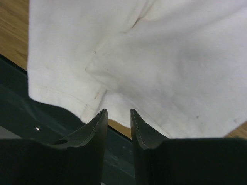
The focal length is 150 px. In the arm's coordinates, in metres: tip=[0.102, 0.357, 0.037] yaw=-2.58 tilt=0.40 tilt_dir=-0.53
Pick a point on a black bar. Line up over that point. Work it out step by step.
Black bar: at (34, 111)
Where the gripper would land: (123, 99)
Offset right in the picture ≈ -0.132 m
Offset up in the picture ≈ -0.037 m
Picture right, in the arm's axes = (cos(yaw), sin(yaw)) = (cos(-2.58), sin(-2.58)) = (-0.846, -0.533)
Picture up, in the arm's axes = (-sin(yaw), cos(yaw)) = (0.533, -0.846)
Move = offset right * picture right + offset up * picture up = -0.132 * (-0.846, -0.533) + (-0.037) * (0.533, -0.846) = (0.092, 0.102) m
Goal = tip + move = (0.102, 0.357) + (0.092, 0.102) = (0.194, 0.459) m
Length of the move = sqrt(0.092^2 + 0.102^2) = 0.137 m
Lined up before moving (within 0.02 m)? 0.137 >= 0.02, so no
